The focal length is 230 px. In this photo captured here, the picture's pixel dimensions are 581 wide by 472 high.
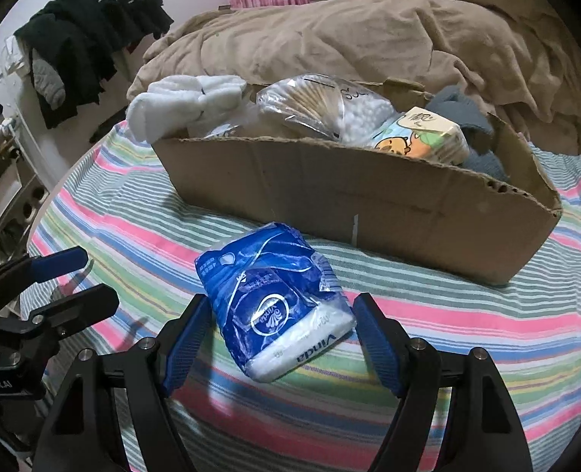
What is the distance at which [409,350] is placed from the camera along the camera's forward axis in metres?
0.068

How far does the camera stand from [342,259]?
130mm

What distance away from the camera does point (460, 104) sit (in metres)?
0.112

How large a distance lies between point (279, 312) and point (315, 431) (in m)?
0.060

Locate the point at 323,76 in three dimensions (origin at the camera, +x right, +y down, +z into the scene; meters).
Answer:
(0.024, -0.112, 0.137)

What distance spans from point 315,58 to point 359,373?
0.373 meters

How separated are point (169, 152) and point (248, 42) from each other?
37.8cm

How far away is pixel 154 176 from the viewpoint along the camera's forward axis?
0.214m

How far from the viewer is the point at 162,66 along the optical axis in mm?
417

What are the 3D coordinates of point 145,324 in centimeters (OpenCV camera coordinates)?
(-9.0, 5.6, 11.8)

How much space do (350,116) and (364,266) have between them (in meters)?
0.084

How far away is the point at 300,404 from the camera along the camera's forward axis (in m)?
0.086

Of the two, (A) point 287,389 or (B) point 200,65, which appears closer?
(A) point 287,389

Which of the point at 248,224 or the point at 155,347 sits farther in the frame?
the point at 248,224

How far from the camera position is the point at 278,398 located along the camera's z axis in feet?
0.291

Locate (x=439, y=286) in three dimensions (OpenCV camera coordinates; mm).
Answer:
(84, 28, 111)

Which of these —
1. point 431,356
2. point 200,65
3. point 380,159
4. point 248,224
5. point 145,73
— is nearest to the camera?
point 431,356

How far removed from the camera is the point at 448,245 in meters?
0.101

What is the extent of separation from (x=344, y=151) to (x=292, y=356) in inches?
3.45

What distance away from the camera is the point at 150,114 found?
0.101 metres

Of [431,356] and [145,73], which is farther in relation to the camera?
[145,73]

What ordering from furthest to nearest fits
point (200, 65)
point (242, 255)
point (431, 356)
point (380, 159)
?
point (200, 65)
point (242, 255)
point (380, 159)
point (431, 356)

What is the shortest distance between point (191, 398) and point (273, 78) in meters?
0.415
